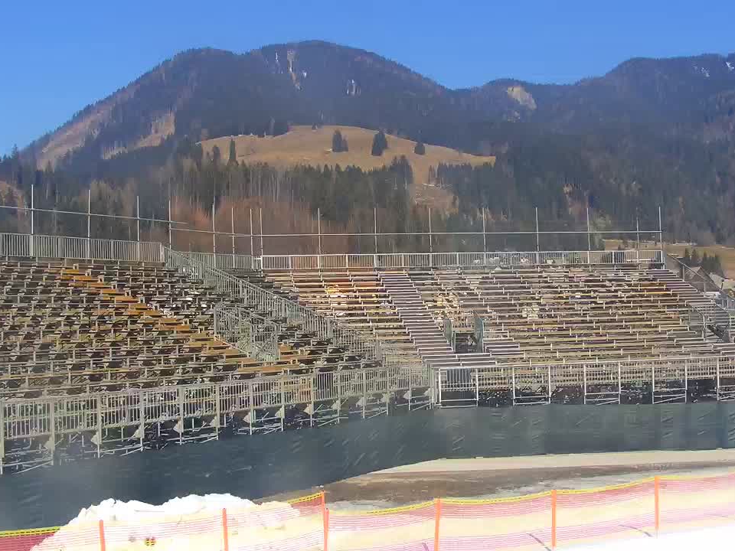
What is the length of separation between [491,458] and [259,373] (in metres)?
7.11

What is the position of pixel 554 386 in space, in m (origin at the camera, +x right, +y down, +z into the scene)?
(5.68, 3.38, 31.43)

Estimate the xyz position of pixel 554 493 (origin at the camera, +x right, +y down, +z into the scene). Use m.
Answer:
(3.19, 3.71, 17.62)

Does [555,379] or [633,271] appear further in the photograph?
[633,271]

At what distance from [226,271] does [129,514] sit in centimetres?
2163

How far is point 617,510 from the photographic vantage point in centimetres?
1967

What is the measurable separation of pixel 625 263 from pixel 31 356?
27324mm

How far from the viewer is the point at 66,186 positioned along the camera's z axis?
217 ft

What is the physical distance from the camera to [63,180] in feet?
222

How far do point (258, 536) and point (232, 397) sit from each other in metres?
6.86

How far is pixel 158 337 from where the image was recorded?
28.0 metres

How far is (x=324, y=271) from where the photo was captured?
4154cm

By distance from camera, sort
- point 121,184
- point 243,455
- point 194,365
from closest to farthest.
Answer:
point 243,455
point 194,365
point 121,184

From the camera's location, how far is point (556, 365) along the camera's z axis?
3115 centimetres

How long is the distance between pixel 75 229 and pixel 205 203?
781 inches

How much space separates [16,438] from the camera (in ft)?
63.4

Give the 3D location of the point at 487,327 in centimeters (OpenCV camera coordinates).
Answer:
(434, 190, 3758)

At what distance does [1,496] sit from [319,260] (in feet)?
84.2

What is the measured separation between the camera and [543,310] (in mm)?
39137

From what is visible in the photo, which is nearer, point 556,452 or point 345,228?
point 556,452

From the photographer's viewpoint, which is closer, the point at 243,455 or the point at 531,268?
the point at 243,455

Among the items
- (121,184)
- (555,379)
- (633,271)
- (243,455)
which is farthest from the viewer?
(121,184)

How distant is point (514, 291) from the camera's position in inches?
1600
